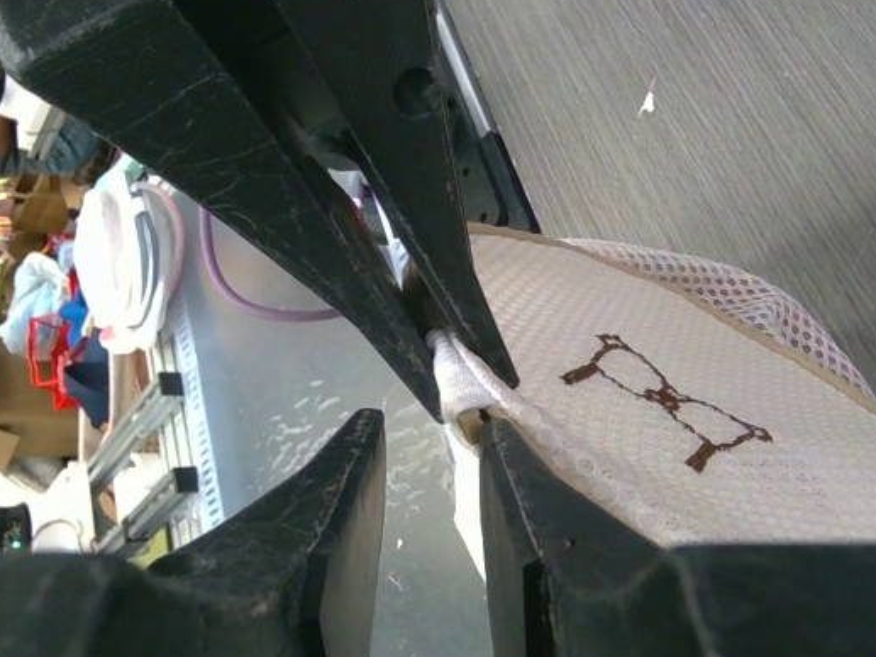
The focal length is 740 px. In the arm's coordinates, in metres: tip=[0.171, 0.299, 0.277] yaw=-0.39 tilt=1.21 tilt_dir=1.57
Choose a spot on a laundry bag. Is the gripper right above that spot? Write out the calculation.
Laundry bag: pixel (690, 403)
Spot straight below the gripper: (844, 445)
Error right in the picture ≈ 0.021 m (measured in the arm's xy plane; from this camera angle, the point appears left of the landing spot)
Error up in the picture ≈ 0.007 m
Picture right, in the arm's axes = (cos(yaw), sin(yaw)) = (cos(-0.39), sin(-0.39)) = (0.925, -0.380)
Picture up, in the arm's axes = (-sin(yaw), cos(yaw)) = (0.380, 0.925)
Move = error right × picture right + error up × picture up = 0.021 × (0.925, -0.380) + 0.007 × (0.380, 0.925) = (0.022, -0.002) m
Target = tip + move = (0.171, 0.299) + (0.022, -0.002) = (0.193, 0.297) m
Distance to move = √(0.022² + (-0.002)²) = 0.022 m
Lined up (within 0.02 m)? 0.022 ≥ 0.02, so no
